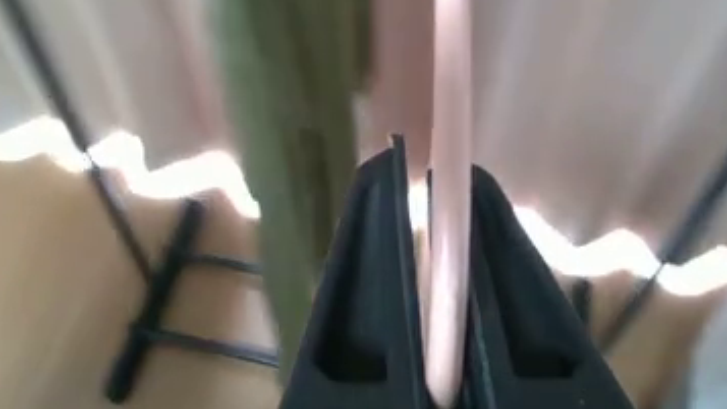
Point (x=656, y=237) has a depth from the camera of 126.4 cm.
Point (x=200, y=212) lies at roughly 126.2 cm from the camera.
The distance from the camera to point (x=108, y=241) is 123.6 cm.
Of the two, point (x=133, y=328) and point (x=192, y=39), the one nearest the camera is point (x=192, y=39).
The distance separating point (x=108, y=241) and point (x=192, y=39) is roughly 45.7 cm.
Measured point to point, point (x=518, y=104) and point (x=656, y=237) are 46.1 cm apart.
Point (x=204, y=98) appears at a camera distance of 111.2 cm.
